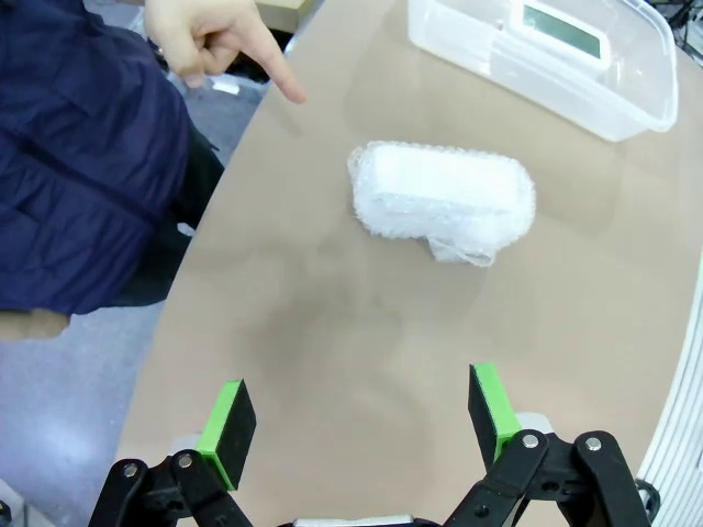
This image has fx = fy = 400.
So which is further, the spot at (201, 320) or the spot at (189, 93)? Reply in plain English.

Between the spot at (201, 320) and the spot at (189, 93), the more distant from the lens is the spot at (189, 93).

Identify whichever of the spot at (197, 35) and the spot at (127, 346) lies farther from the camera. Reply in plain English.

Given the spot at (197, 35) and the spot at (127, 346), the farther one from the lens is the spot at (127, 346).

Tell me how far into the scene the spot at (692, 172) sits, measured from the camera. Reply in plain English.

The camera is separated from the spot at (692, 172) by 41.2 centimeters.

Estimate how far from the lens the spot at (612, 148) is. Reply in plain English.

Looking through the camera, the spot at (612, 148) is about 41.0 centimeters away.

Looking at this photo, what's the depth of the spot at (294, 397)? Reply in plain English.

The estimated depth of the spot at (294, 397) from the camera is 37.2 centimeters.

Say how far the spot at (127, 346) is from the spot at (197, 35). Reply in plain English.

The estimated distance from the spot at (197, 35) to the spot at (127, 346) is 133.8 centimeters.

